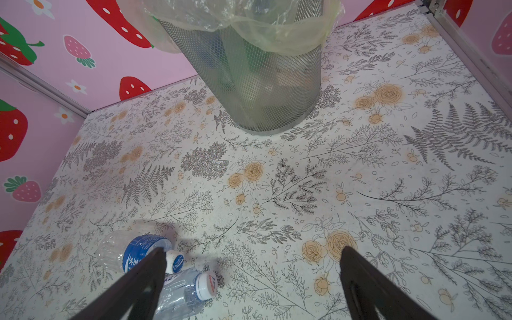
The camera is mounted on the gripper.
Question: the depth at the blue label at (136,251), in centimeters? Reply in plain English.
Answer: The blue label at (136,251) appears at a camera distance of 29.2cm.

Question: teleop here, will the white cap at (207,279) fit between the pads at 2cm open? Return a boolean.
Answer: False

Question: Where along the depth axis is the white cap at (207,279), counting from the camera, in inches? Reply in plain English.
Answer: From the viewpoint of this photo, the white cap at (207,279) is 10.1in away.

